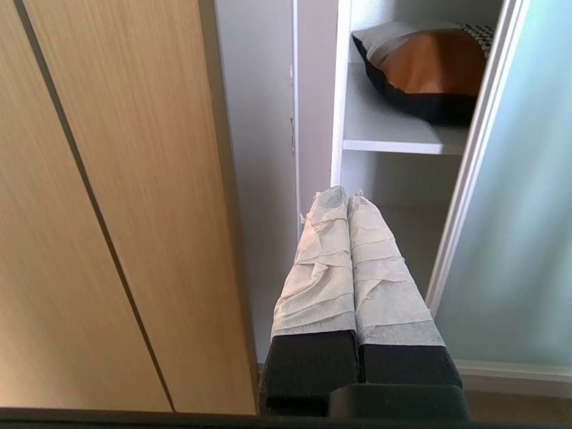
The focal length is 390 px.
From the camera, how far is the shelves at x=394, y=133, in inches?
25.8 in.
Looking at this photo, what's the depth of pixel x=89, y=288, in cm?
57.0 cm.
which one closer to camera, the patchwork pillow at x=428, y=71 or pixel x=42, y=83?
Pixel x=42, y=83.
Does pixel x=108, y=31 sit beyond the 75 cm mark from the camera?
Nope.
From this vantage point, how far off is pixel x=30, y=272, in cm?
55.9 cm.
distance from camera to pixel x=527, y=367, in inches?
31.4 in.
